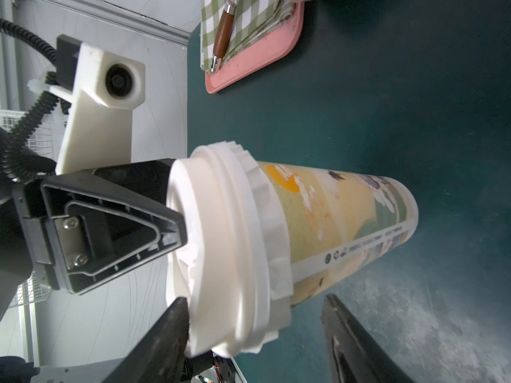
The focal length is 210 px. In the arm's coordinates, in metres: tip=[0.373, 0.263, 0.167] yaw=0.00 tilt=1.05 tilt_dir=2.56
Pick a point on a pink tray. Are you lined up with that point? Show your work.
Pink tray: pixel (276, 44)
Spot straight below the gripper: (249, 311)
Offset right in the image ≈ -0.151 m, after correcting for the viewing angle (in raw pixels, the point is right of the landing spot)
Offset up in the image ≈ 0.256 m
Image right, in the arm's axes = (cos(yaw), sin(yaw)) = (cos(0.00), sin(0.00)) = (1.000, 0.000)
Image up, in the arm's axes = (-sin(yaw), cos(yaw)) = (0.000, 1.000)
Move = offset right · image right + offset up · image up = -0.151 · (1.000, 0.000) + 0.256 · (0.000, 1.000) = (-0.151, 0.256) m
Target = tip + move = (0.373, 0.263) + (-0.151, 0.256) = (0.222, 0.519) m
Distance to move = √((-0.151)² + 0.256²) = 0.297 m
Lined up (within 0.02 m)? 0.297 ≥ 0.02, so no
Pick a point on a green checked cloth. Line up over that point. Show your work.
Green checked cloth: pixel (259, 15)
Spot straight below the gripper: (249, 311)
Offset right in the image ≈ -0.185 m, after correcting for the viewing angle (in raw pixels, the point is right of the landing spot)
Offset up in the image ≈ 0.318 m
Image right, in the arm's axes = (cos(yaw), sin(yaw)) = (cos(0.00), sin(0.00)) = (1.000, 0.000)
Image up, in the arm's axes = (-sin(yaw), cos(yaw)) = (0.000, 1.000)
Move = offset right · image right + offset up · image up = -0.185 · (1.000, 0.000) + 0.318 · (0.000, 1.000) = (-0.185, 0.318) m
Target = tip + move = (0.373, 0.263) + (-0.185, 0.318) = (0.188, 0.581) m
Distance to move = √((-0.185)² + 0.318²) = 0.368 m
Lined up before the move (within 0.02 m)? 0.368 ≥ 0.02, so no
